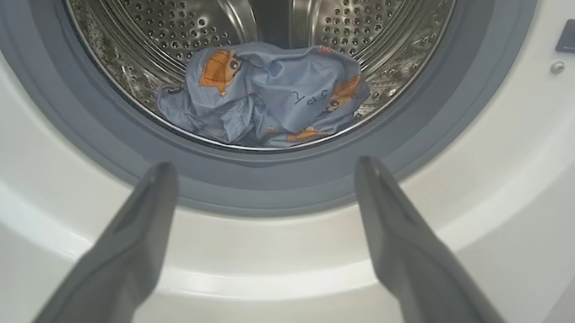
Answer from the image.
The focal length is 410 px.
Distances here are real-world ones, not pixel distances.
Query: Distance from the point at (241, 140) to the point at (490, 245)? Use a full sentence.
Result: The segment joining the point at (490, 245) and the point at (241, 140) has a length of 23.0 centimeters.
Query: Find the depth of the point at (485, 110). Tell me briefly.
Result: The point at (485, 110) sits 29.9 centimeters from the camera.
Query: Work out how far the point at (490, 245) is from the camera's viewpoint. Use a full sentence.
Result: The camera sees the point at (490, 245) at a depth of 34.9 centimeters.
Query: Range to the point at (510, 227)? Use a full sentence.
Result: The image puts the point at (510, 227) at a depth of 33.8 centimeters.
Query: Is the point at (361, 298) more than 50 centimeters from where the picture was taken? Reply YES or NO.
Result: NO
Query: the point at (241, 140) further from lens than the point at (12, 243)
Reply YES or NO.
Result: YES
